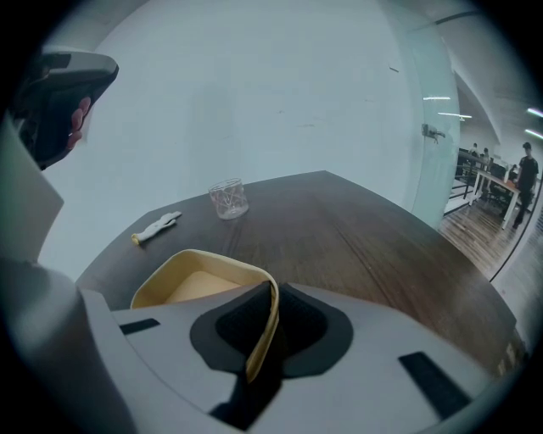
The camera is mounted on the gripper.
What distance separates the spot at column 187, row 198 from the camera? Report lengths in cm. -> 70.2 centimetres
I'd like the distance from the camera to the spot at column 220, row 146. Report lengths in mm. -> 584 millimetres
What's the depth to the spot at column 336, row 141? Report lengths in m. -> 0.609 metres
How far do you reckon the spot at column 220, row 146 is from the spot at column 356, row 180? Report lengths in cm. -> 82.8 centimetres
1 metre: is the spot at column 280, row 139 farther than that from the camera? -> no
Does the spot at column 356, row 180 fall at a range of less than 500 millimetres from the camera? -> no
